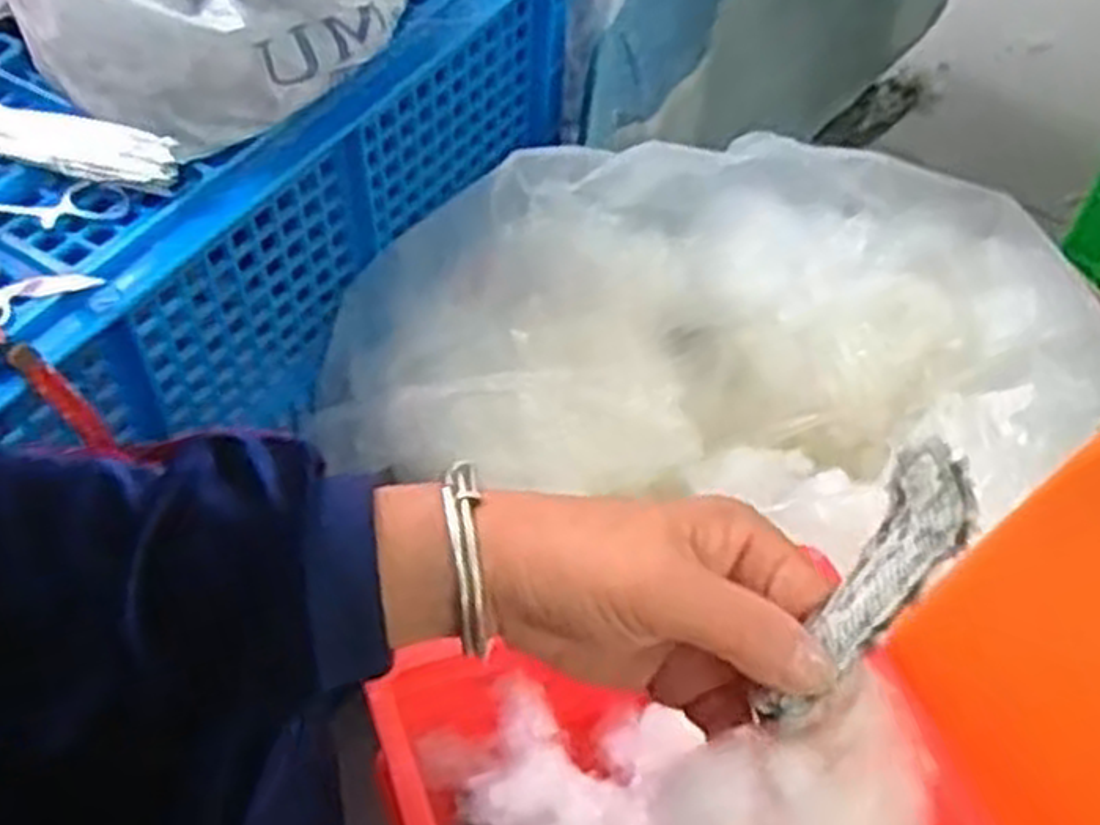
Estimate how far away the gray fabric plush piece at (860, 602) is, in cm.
35.6
